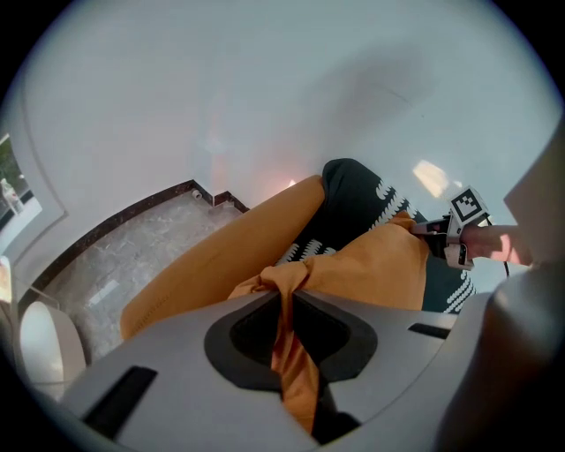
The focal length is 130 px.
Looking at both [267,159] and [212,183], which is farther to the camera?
[212,183]

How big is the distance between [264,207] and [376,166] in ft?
1.428

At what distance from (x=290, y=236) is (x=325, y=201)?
22.6 centimetres

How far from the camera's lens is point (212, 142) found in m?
0.667

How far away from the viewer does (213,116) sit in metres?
0.611

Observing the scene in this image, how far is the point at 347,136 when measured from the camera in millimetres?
403

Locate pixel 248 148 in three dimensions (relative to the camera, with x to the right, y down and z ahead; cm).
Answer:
(-18.1, -39.4, 62.3)

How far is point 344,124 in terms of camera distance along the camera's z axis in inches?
15.12

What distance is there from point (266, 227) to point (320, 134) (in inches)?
17.38

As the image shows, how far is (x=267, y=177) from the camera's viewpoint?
0.660m

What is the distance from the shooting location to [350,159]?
0.428 meters

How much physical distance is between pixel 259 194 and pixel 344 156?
488 mm

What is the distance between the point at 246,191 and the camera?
78.4 cm

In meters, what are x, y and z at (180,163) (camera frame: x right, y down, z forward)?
(-0.666, -0.397, 0.692)

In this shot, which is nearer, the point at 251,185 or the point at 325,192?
the point at 325,192

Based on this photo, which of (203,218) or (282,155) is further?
(203,218)

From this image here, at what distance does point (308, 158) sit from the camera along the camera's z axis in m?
0.516
